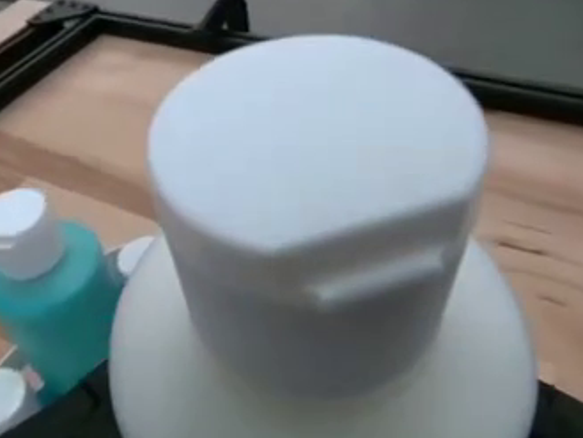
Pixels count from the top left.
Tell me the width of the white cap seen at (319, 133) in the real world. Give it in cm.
2.3
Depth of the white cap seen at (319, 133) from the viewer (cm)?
4.2
